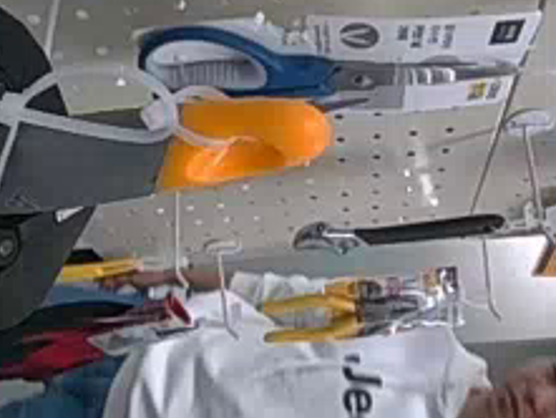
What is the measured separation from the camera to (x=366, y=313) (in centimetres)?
53.6

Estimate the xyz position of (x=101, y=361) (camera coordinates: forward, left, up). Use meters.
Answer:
(0.597, 0.185, -0.161)

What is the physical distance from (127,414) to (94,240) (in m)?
0.17

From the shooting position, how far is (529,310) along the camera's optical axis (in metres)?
2.71

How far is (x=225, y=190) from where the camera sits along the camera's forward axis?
496 millimetres

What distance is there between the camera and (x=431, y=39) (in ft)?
0.74

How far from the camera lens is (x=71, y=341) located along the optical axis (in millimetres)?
540

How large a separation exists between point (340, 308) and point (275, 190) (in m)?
0.14

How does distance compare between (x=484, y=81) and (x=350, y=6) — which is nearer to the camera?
(x=484, y=81)

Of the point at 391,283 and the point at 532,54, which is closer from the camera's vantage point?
the point at 532,54

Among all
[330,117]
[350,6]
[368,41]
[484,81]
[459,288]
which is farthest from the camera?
[459,288]

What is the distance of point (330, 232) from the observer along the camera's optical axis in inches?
14.97

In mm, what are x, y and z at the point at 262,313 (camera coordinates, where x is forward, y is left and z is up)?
(553, 14, -104)

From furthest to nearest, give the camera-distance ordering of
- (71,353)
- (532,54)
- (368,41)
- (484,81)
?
(71,353) → (532,54) → (484,81) → (368,41)

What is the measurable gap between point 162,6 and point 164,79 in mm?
88

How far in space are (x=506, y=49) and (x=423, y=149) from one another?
0.703 ft

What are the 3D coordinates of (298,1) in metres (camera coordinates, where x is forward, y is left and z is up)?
(0.314, -0.012, 0.121)

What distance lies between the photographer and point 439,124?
0.41 metres

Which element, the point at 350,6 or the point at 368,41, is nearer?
the point at 368,41

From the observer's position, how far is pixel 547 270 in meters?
0.56

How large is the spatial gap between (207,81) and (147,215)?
305mm

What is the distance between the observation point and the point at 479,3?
0.31m
